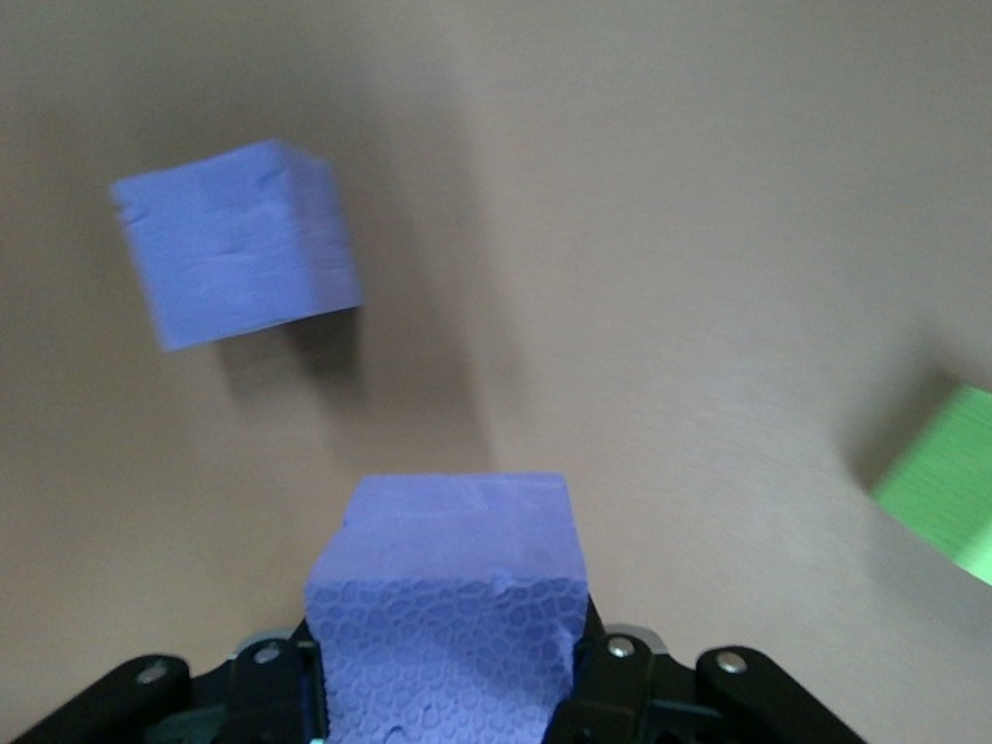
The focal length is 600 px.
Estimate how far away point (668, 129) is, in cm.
24.2
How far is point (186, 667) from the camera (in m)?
0.11
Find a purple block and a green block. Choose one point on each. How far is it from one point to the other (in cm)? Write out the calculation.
Purple block: at (236, 233), depth ≈ 20.8 cm
Green block: at (938, 487), depth ≈ 22.1 cm
Offset in the image plane ≈ 27.1 cm
Depth offset = 22.1 − 20.8 = 1.3 cm
Straight-line distance = √(offset in the image plane² + depth offset²) = √(27.1² + 1.3²) = 27.1 cm
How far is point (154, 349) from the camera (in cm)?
27.8
